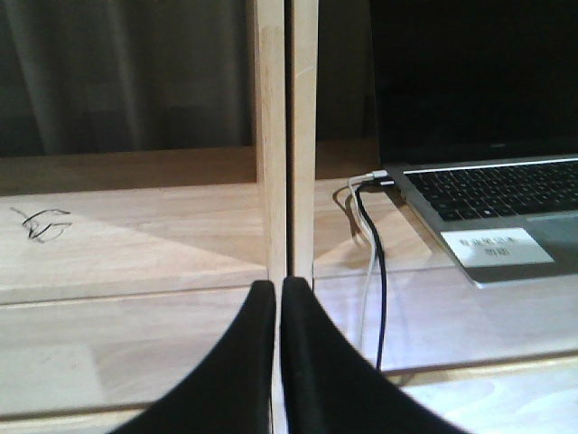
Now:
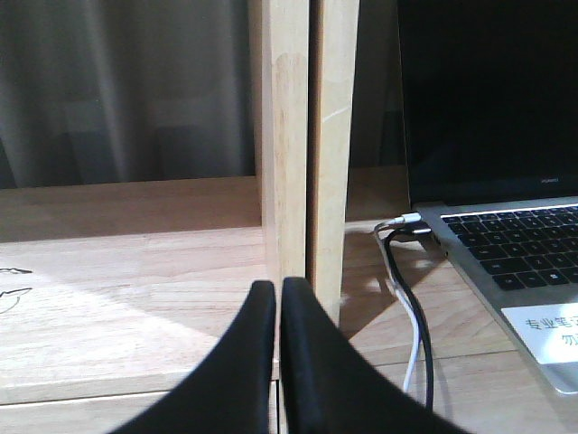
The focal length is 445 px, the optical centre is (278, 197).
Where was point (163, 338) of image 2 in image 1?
[178, 254]
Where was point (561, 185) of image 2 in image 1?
[508, 149]
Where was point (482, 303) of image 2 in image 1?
[428, 231]
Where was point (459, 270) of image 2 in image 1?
[413, 210]
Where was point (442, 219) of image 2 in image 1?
[404, 174]
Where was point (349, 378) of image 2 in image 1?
on the gripper
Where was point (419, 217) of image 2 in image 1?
[386, 173]
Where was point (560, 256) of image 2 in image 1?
[495, 199]
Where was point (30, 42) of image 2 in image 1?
[59, 31]
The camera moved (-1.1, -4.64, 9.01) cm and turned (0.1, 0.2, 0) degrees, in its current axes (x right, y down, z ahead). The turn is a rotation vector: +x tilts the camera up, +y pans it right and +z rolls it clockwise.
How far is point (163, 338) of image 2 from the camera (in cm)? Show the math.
Match in image 1: (178, 254)
Lens distortion: small
Corrected for the turn = (178, 254) rotated by (-0.1, -0.2, 0) degrees = (176, 255)
Shift in y = 255 − 338 = -83 px
Pixels from centre = 255 − 197 = 58 px
Depth = (focal length × move down − pixels from centre × move ahead) / shift = (445 × (-4.64) − 58 × 9.01) / (-83) = (-2064.8 − 522.58) / (-83) = -2587.38 / (-83) = 31.2 cm
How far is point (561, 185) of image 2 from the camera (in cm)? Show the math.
Match in image 1: (508, 149)
Lens distortion: small
Corrected for the turn = (508, 149) rotated by (-0.1, -0.2, 0) degrees = (506, 150)
Shift in x = 506 − 561 = -55 px
Pixels from centre = 506 − 278 = 228 px
Depth = (focal length × move right − pixels from centre × move ahead) / shift = (445 × (-1.1) − 228 × 9.01) / (-55) = (-489.5 − 2054.28) / (-55) = -2543.78 / (-55) = 46.3 cm
